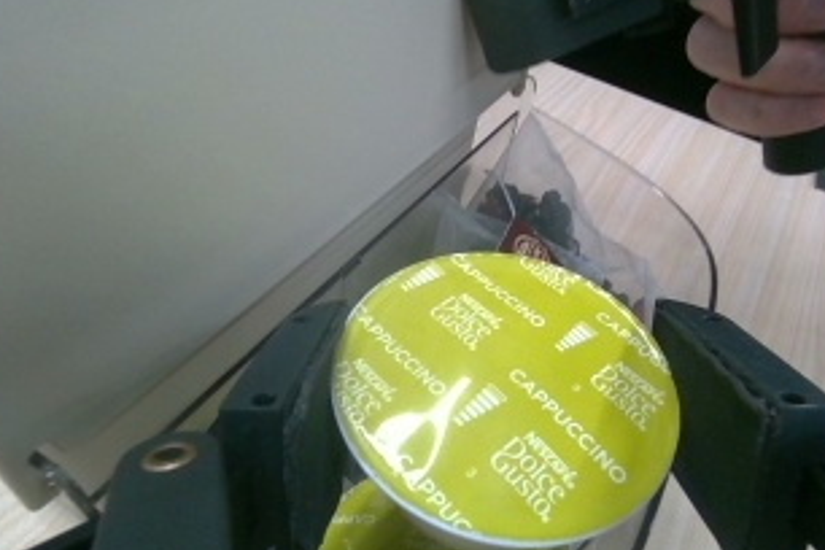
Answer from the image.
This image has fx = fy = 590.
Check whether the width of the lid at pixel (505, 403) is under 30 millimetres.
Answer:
no
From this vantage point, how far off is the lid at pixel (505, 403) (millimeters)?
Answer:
74
